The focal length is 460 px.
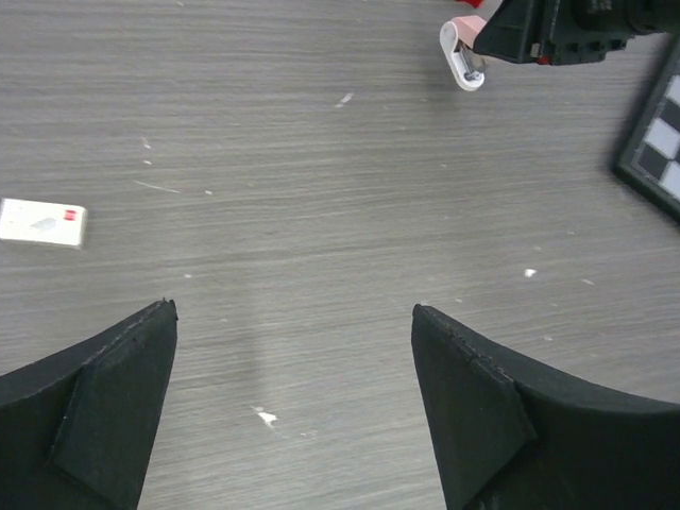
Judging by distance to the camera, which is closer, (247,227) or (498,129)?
(247,227)

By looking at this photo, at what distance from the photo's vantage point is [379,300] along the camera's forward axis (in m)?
0.402

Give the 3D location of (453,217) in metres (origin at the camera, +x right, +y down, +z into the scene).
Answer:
(0.105, -0.035, 0.442)

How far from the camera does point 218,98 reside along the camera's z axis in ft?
1.313

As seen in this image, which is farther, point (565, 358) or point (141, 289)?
point (565, 358)

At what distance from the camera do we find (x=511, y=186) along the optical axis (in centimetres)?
47.0

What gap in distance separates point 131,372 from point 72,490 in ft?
0.100

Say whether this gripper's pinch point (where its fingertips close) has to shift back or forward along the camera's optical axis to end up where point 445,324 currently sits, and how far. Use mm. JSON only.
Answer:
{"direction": "back", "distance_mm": 28}

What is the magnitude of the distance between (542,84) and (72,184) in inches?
18.80

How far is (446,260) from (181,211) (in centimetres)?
23.9

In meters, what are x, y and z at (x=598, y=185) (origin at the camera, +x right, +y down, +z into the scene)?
(0.269, -0.073, 0.502)

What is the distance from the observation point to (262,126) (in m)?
0.406

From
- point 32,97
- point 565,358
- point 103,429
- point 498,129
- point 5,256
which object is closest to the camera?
point 103,429

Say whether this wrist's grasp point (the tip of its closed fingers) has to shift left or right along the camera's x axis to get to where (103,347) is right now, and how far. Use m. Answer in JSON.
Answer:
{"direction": "left", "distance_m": 0.036}

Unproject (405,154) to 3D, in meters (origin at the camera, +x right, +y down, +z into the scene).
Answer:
(0.061, -0.095, 0.442)

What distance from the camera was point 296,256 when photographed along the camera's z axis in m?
0.388

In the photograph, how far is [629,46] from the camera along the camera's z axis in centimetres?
56.4

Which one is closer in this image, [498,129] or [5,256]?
[5,256]

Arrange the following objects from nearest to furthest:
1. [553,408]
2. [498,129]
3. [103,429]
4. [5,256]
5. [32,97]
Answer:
[553,408] → [103,429] → [5,256] → [32,97] → [498,129]

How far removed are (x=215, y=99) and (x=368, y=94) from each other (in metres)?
0.146

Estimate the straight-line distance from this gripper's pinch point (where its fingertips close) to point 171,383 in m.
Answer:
0.233

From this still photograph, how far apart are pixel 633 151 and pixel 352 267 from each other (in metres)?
0.330

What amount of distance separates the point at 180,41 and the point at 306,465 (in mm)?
378

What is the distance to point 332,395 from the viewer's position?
371 millimetres

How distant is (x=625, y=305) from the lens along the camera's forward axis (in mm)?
476

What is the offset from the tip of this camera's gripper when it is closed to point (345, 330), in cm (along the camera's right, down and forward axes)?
(2.0, 4.5, 23.8)

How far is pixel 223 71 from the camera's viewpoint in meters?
0.407
